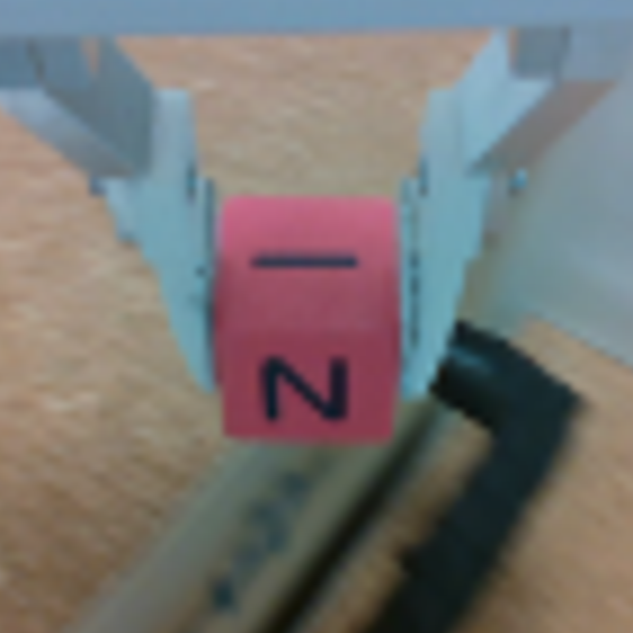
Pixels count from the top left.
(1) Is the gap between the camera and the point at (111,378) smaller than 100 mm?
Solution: no
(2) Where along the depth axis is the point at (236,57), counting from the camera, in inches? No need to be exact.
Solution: roughly 12 in
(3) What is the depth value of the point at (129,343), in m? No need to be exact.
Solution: roughly 0.25 m
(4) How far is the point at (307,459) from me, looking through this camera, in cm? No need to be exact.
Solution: roughly 35 cm
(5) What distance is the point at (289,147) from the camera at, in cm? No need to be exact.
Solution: roughly 28 cm
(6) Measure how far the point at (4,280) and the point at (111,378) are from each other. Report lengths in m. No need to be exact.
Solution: roughly 0.04 m
